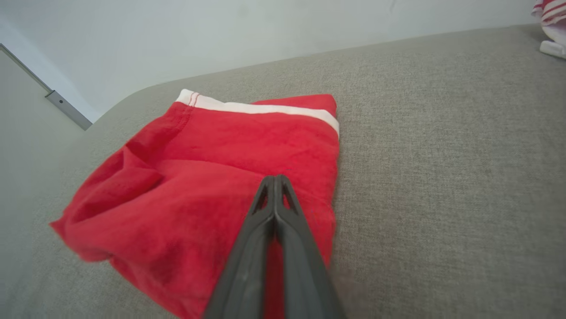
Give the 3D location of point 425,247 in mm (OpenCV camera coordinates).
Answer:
(61, 39, 91)

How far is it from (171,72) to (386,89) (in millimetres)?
562

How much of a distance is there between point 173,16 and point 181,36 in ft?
0.13

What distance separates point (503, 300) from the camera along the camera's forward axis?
74mm

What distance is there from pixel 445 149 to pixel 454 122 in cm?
2.5

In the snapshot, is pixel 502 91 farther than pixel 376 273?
Yes

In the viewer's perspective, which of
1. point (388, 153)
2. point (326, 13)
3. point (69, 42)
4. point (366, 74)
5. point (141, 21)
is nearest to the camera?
point (388, 153)

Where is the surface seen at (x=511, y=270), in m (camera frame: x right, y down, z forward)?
(0.089, 0.044, 0.079)

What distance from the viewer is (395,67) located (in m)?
0.19

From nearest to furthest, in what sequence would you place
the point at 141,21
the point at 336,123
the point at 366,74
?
1. the point at 336,123
2. the point at 366,74
3. the point at 141,21

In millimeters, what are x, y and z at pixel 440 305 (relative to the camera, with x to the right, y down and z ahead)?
(59, 56, 78)

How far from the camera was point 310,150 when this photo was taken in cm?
13.4

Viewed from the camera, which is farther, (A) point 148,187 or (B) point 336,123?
(B) point 336,123

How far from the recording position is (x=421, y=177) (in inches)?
4.37

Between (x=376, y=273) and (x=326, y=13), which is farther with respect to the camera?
(x=326, y=13)

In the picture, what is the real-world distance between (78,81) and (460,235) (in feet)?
3.28

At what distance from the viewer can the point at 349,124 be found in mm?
149

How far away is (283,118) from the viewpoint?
0.15 m

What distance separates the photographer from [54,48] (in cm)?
61.4

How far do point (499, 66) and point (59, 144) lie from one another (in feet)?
3.86

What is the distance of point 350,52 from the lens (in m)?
0.23

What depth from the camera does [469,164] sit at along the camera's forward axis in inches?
4.31
